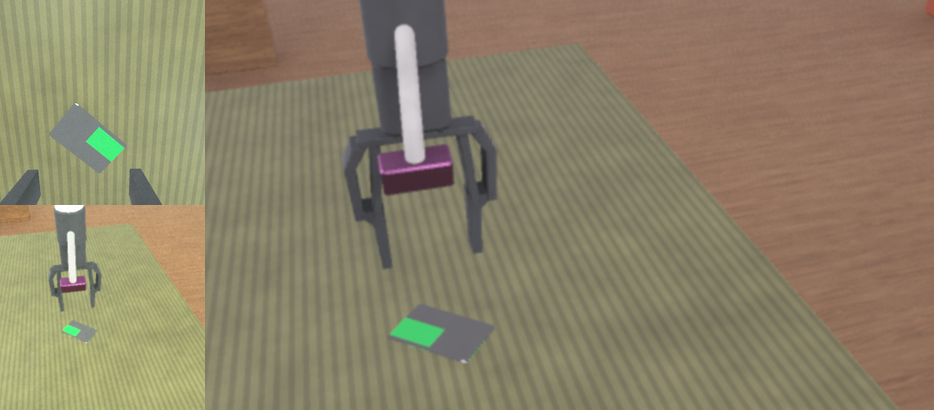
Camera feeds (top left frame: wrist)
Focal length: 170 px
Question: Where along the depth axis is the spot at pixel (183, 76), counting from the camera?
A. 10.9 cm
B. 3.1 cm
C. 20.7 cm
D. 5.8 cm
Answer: C. 20.7 cm

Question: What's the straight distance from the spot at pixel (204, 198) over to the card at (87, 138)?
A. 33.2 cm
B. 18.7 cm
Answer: B. 18.7 cm

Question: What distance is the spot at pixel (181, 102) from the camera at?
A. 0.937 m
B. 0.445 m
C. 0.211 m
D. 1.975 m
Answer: C. 0.211 m

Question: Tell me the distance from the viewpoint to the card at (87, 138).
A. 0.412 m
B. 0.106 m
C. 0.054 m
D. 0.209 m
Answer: D. 0.209 m

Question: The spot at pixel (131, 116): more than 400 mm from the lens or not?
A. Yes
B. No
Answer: B. No

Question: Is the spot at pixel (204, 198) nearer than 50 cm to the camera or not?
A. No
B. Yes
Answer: B. Yes

